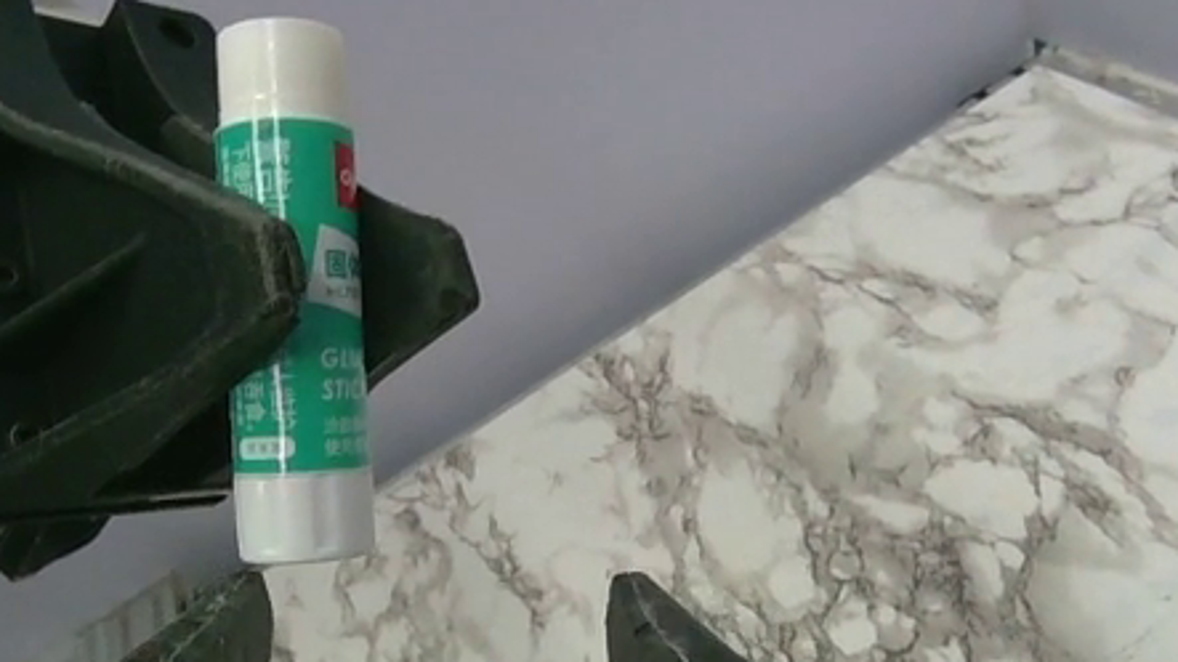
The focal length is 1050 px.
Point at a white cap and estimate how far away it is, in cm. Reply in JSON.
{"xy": [283, 65], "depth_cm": 13.9}
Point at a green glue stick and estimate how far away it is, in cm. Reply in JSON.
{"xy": [283, 144], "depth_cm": 13.9}
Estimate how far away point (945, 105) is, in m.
0.762
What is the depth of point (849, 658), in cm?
49.8
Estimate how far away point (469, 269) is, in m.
0.143
